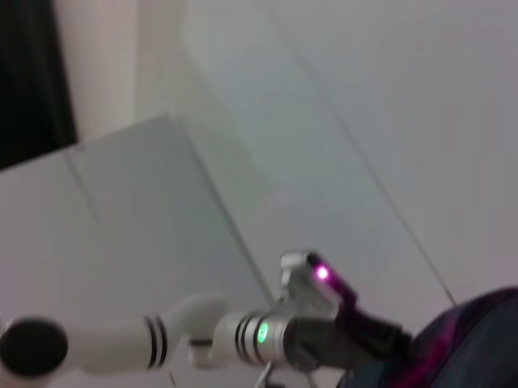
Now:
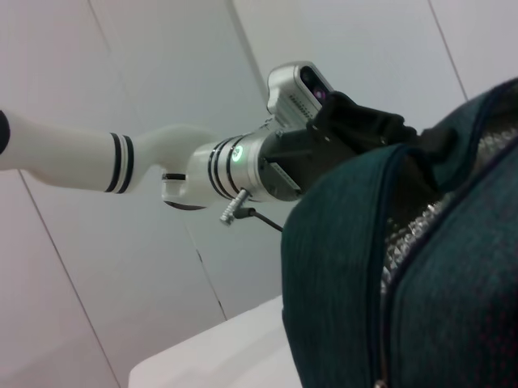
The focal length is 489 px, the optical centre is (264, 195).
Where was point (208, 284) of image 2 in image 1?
out of view
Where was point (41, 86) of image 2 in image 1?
[50, 272]
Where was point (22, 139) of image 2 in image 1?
[76, 344]
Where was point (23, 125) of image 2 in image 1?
[76, 332]
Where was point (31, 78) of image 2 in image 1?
[41, 266]
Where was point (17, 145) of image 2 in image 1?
[72, 350]
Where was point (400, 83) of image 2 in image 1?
[382, 254]
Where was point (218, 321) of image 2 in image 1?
out of view
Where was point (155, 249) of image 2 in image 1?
out of view
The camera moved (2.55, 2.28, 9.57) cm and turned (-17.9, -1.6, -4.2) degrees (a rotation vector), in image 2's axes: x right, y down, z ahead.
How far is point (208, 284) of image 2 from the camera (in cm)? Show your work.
Match in image 1: out of view, so can't triangulate
Depth by eye: about 135.9 cm
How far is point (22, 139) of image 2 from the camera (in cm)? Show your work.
Match in image 1: (76, 344)
Lens distortion: small
Without the rotation = (76, 344) rotated by (17.9, 1.6, 4.2) degrees = (94, 173)
Disparity in x = 94 - 22 = 72 px
Pixels from centre = 94 - 264 = -170 px
Depth = (focal length * move right - pixels from centre * move ahead) / disparity = (489 * 2.55 - (-170) * 9.57) / 72 = (1246.95 - (-1626.9)) / 72 = 2873.85 / 72 = 39.9 cm
